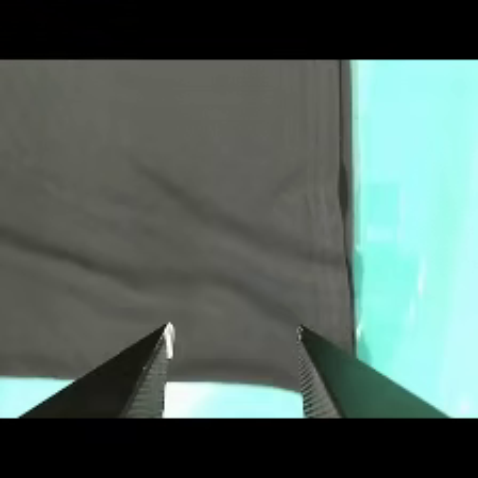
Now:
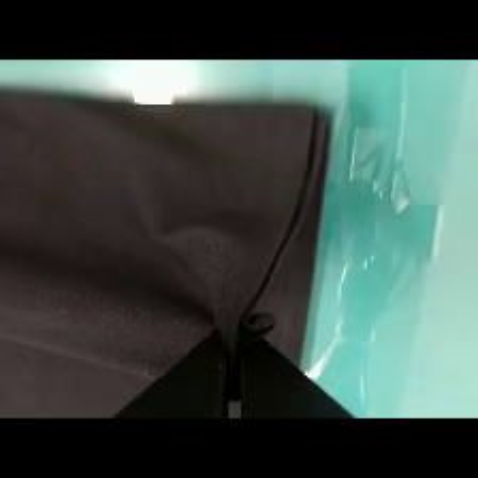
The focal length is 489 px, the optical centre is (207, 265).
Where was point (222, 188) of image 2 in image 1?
out of view
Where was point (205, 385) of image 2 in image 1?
on the gripper
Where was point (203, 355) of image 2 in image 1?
on the gripper
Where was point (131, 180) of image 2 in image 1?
out of view
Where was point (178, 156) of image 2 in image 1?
out of view
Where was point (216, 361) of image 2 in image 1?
on the gripper
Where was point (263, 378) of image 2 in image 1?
on the gripper
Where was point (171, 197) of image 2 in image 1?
out of view
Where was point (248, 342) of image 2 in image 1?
on the gripper
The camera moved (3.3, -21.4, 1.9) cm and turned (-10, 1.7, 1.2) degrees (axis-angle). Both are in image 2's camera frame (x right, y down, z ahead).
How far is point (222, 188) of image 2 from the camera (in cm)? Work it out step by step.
In image 1: out of view, so can't triangulate
Depth by eye ≈ 21.2 cm
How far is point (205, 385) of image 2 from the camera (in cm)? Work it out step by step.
In image 1: it moves with the camera, so can't triangulate
Depth by eye ≈ 11.8 cm
